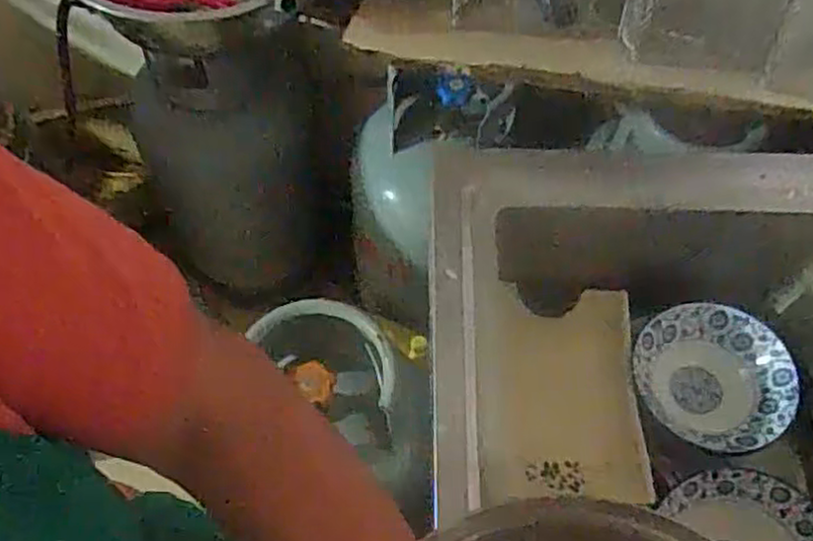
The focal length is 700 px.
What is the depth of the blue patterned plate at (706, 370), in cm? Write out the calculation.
Edge pixels: (632, 377), (800, 377)
True size ≈ 20.8 cm
Size in the image = 800 - 632 = 168 px
Distance from the camera = focal length * true size / size in the image = 700 * 20.8 / 168 = 86.7 cm
